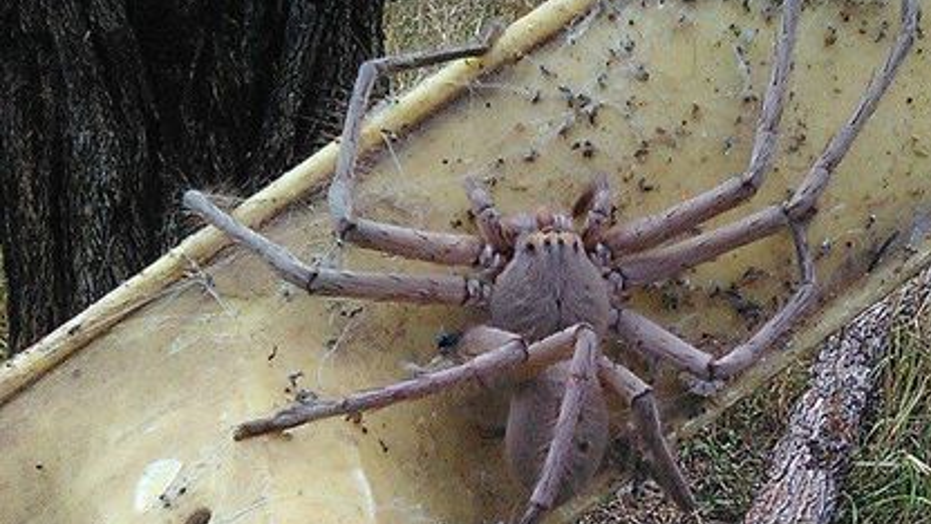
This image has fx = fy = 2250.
How far off is the giant spider at pixel 574,285 from whoever took this picture?
=> roughly 47.2 centimetres
how far away is point 916,25 from the giant spider at pixel 574,285
=> roughly 10.1 centimetres
Point 162,202 is how far from the camera?
=> roughly 57.6 centimetres
What is the depth value of point 831,231?
=> roughly 49.8 centimetres
If I'm looking through this camera, how far away is point 847,122?
=> roughly 49.8 centimetres
please estimate depth for point 916,25
=> roughly 50.3 centimetres
